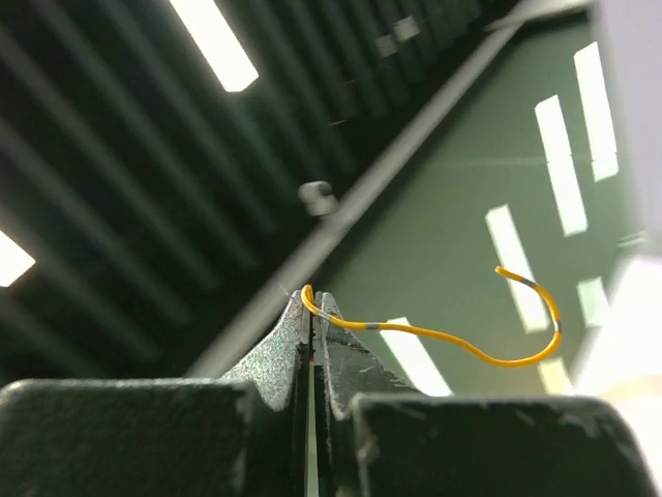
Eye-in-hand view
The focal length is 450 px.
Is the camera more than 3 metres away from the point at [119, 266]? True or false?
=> false
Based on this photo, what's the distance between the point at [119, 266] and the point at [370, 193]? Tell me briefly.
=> Around 0.92 metres, point to point.
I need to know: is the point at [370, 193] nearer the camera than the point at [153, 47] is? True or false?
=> false
